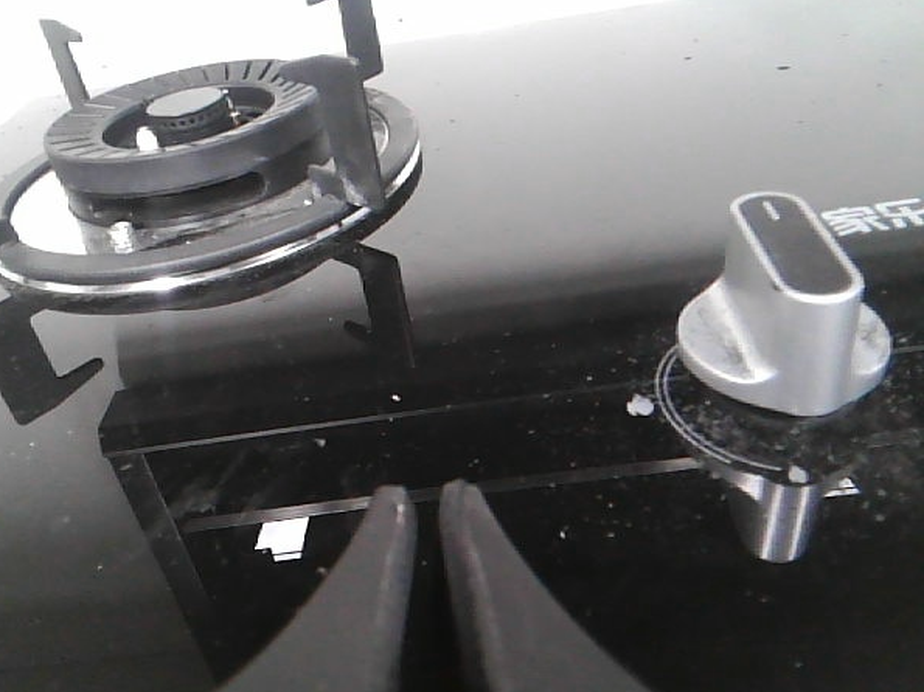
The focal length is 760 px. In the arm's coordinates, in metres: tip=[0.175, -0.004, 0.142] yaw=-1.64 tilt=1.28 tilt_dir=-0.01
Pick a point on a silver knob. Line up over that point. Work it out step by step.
Silver knob: pixel (783, 307)
Where the gripper would land: (457, 667)
Offset right in the image ≈ 0.069 m
Offset up in the image ≈ 0.048 m
Image right, in the arm's axes = (cos(yaw), sin(yaw)) = (cos(-1.64), sin(-1.64)) = (-0.069, -0.998)
Image up, in the arm's axes = (-sin(yaw), cos(yaw)) = (0.998, -0.069)
Move = offset right × image right + offset up × image up = 0.069 × (-0.069, -0.998) + 0.048 × (0.998, -0.069) = (0.043, -0.072) m
Target = tip + move = (0.175, -0.004) + (0.043, -0.072) = (0.218, -0.076) m
Length of the move = √(0.043² + (-0.072)²) = 0.084 m
Lined up already (within 0.02 m)? 0.084 ≥ 0.02, so no
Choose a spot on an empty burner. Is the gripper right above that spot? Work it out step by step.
Empty burner: pixel (187, 154)
Where the gripper would land: (457, 667)
Offset right in the image ≈ -0.090 m
Offset up in the image ≈ 0.189 m
Image right, in the arm's axes = (cos(yaw), sin(yaw)) = (cos(-1.64), sin(-1.64)) = (-0.069, -0.998)
Image up, in the arm's axes = (-sin(yaw), cos(yaw)) = (0.998, -0.069)
Move = offset right × image right + offset up × image up = -0.090 × (-0.069, -0.998) + 0.189 × (0.998, -0.069) = (0.195, 0.077) m
Target = tip + move = (0.175, -0.004) + (0.195, 0.077) = (0.370, 0.073) m
Length of the move = √(0.195² + 0.077²) = 0.210 m
Lined up (within 0.02 m)? 0.210 ≥ 0.02, so no
